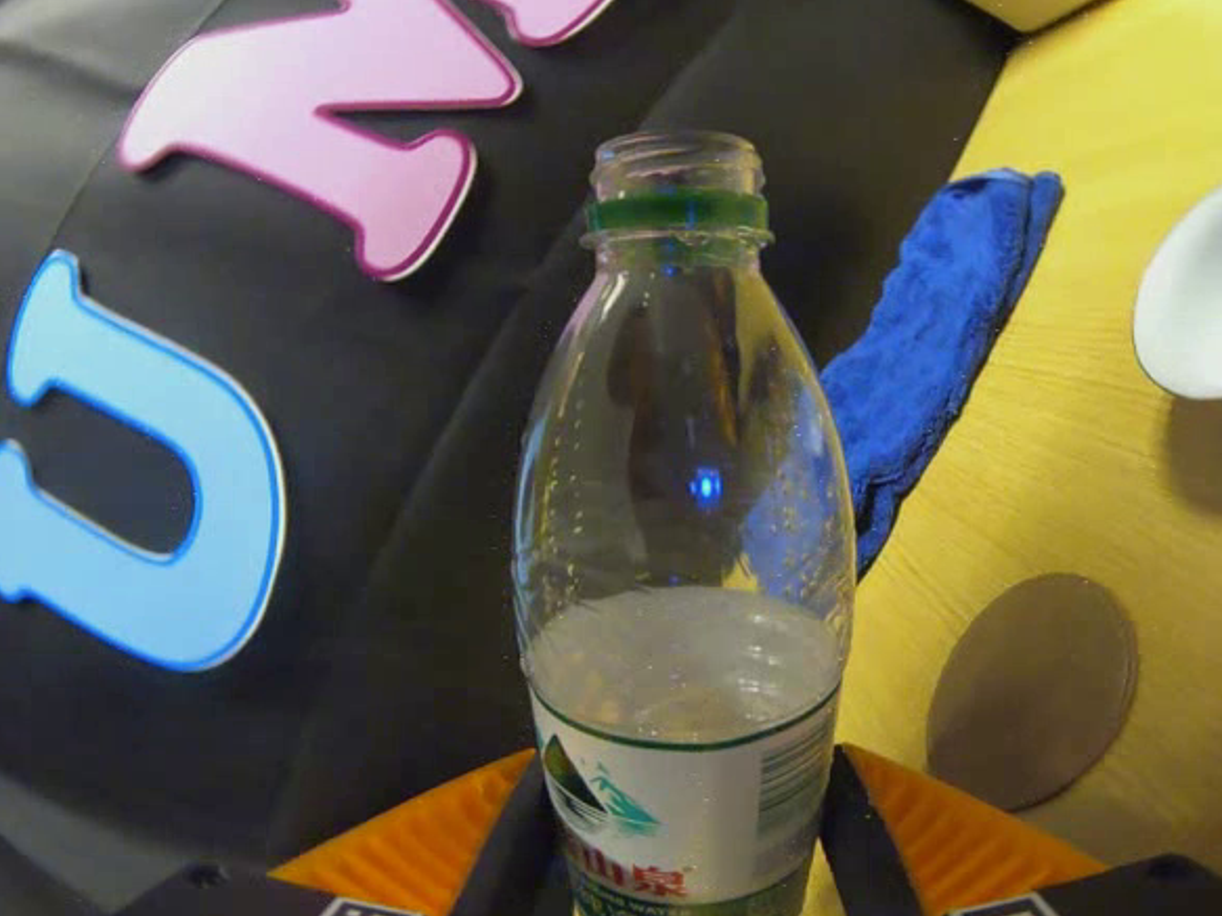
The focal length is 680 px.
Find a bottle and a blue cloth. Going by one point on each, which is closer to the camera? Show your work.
Bottle: pixel (682, 537), depth ≈ 9.0 cm
Blue cloth: pixel (896, 380), depth ≈ 37.1 cm
Compare the depths: 9.0 < 37.1
Answer: bottle
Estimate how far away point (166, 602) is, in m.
0.404
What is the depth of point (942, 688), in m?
0.217
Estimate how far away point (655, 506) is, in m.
0.090
